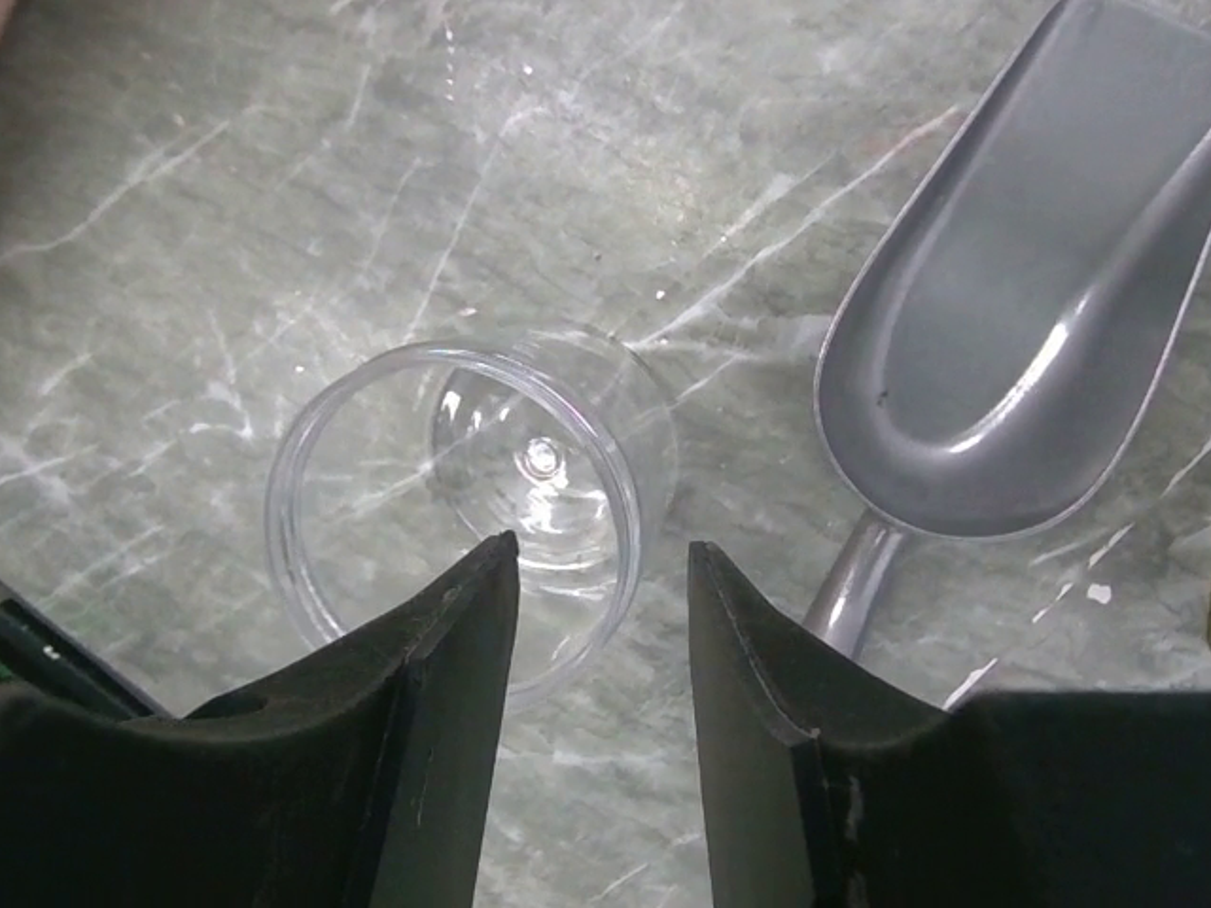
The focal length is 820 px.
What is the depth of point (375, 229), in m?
0.27
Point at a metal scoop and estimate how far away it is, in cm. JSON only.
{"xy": [996, 350], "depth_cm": 24.3}
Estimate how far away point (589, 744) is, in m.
0.29
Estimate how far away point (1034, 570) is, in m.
0.25
